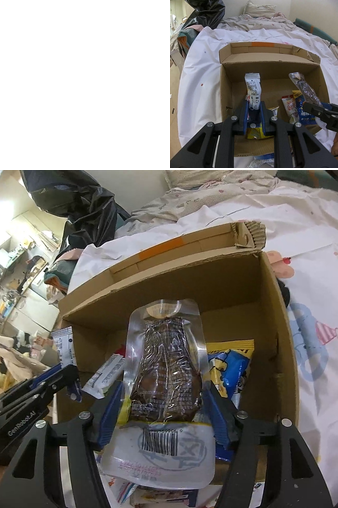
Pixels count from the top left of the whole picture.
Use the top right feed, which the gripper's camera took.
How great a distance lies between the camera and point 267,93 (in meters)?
0.238

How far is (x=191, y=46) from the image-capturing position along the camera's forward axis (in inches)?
10.66

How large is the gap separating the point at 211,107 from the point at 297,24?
1.595m

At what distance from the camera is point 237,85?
0.237 m

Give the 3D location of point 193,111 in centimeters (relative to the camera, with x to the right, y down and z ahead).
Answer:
(-21.3, 9.8, 20.8)

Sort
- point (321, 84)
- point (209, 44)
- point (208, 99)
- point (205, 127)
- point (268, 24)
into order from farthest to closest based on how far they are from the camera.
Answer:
point (268, 24)
point (209, 44)
point (208, 99)
point (321, 84)
point (205, 127)

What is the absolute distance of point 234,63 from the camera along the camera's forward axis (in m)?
0.151

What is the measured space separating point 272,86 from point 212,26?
1.940 feet

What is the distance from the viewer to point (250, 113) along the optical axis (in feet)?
0.369

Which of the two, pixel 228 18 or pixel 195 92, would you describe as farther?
pixel 228 18

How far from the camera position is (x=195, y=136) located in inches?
1.79

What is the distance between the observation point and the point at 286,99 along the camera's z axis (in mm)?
222

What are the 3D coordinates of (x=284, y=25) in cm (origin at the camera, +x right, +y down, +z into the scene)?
(37.3, -70.8, 72.1)

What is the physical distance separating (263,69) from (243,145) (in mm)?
187

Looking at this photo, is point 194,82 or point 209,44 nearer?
point 194,82

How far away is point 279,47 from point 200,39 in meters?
0.405

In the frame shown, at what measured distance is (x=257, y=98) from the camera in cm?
11.2
